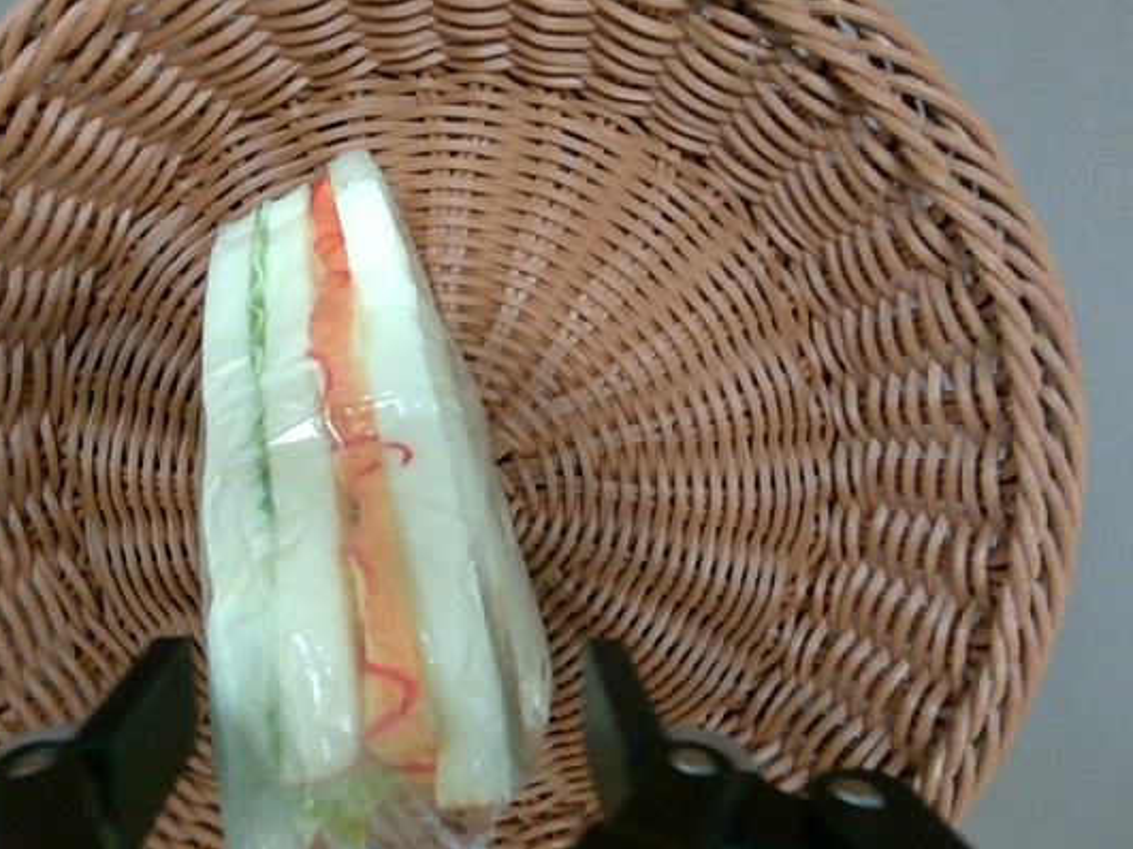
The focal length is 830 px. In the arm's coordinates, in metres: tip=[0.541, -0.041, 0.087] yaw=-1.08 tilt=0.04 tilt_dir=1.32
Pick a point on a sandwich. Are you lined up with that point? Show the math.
Sandwich: at (355, 562)
Going straight down, the gripper lands at: (394, 666)
Offset right in the image ≈ -0.004 m
Offset up in the image ≈ 0.029 m
Image right, in the arm's axes = (cos(yaw), sin(yaw)) = (cos(-1.08), sin(-1.08)) = (0.471, -0.882)
Image up, in the arm's axes = (-sin(yaw), cos(yaw)) = (0.882, 0.471)
Move = offset right × image right + offset up × image up = -0.004 × (0.471, -0.882) + 0.029 × (0.882, 0.471) = (0.024, 0.017) m
Target = tip + move = (0.541, -0.041) + (0.024, 0.017) = (0.565, -0.024) m
Length of the move = √(0.024² + 0.017²) = 0.029 m
Lined up (within 0.02 m)? 0.029 ≥ 0.02, so no
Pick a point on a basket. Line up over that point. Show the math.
Basket: at (771, 393)
Going straight down, the gripper lands at: (394, 666)
Offset right in the image ≈ 0.097 m
Offset up in the image ≈ 0.045 m
Image right, in the arm's axes = (cos(yaw), sin(yaw)) = (cos(-1.08), sin(-1.08)) = (0.471, -0.882)
Image up, in the arm's axes = (-sin(yaw), cos(yaw)) = (0.882, 0.471)
Move = offset right × image right + offset up × image up = 0.097 × (0.471, -0.882) + 0.045 × (0.882, 0.471) = (0.085, -0.064) m
Target = tip + move = (0.541, -0.041) + (0.085, -0.064) = (0.626, -0.105) m
Length of the move = √(0.085² + (-0.064)²) = 0.106 m
Lined up before the move (within 0.02 m)? 0.106 ≥ 0.02, so no
